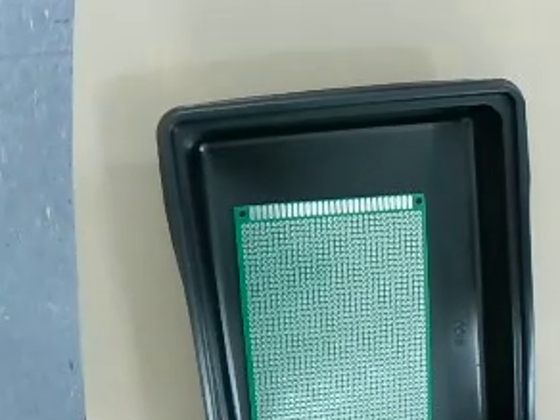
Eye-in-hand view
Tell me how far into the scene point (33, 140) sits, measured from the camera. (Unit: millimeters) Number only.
1088
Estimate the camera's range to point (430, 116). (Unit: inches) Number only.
10.4
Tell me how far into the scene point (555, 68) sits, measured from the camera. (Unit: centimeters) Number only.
28.9
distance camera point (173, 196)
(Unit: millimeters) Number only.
244
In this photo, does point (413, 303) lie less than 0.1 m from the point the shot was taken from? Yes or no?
No
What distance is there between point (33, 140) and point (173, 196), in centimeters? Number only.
92.7
